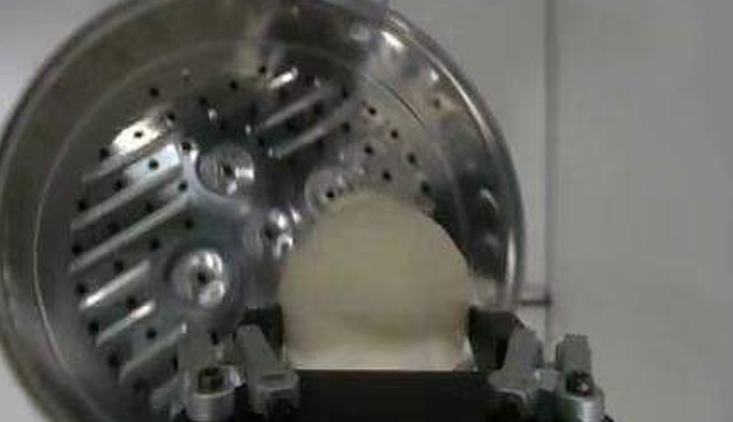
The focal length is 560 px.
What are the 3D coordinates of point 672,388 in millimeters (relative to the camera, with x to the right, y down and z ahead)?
(222, 129, 415)

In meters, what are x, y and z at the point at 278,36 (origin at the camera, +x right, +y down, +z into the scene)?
(-0.064, -0.125, 0.391)

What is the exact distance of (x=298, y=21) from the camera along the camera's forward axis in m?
0.38

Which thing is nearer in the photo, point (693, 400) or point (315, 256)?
point (315, 256)

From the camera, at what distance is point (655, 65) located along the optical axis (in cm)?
48.8

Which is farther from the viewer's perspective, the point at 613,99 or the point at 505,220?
the point at 613,99

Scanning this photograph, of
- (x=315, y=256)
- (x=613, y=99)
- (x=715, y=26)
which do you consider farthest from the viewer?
(x=613, y=99)

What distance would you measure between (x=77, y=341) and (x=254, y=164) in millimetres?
153

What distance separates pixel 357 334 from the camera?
0.22m

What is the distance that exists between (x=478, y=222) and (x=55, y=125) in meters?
0.27

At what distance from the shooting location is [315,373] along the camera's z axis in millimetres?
165

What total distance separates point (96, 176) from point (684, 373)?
0.43m

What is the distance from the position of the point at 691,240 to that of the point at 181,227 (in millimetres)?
367

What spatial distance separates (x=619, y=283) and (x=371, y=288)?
1.114ft

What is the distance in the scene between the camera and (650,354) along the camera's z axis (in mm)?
440

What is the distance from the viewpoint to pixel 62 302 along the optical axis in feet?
1.08

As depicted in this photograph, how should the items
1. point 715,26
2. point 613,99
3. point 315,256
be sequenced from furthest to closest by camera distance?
1. point 613,99
2. point 715,26
3. point 315,256

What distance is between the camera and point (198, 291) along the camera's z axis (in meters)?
0.35

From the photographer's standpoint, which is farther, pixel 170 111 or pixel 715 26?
pixel 715 26

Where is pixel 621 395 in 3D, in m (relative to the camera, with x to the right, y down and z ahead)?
(0.207, 0.149, 0.463)

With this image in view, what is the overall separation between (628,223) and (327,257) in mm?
353

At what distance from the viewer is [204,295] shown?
35.1cm

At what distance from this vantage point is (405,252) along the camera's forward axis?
0.23 m
